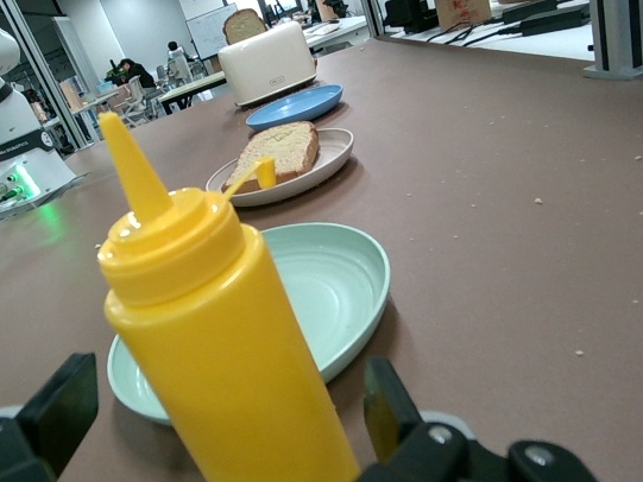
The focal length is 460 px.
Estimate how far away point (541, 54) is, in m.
0.724
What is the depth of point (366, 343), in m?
0.270
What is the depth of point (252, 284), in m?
0.115
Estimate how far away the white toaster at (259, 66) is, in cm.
116.9
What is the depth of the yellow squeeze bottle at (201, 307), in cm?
11.8
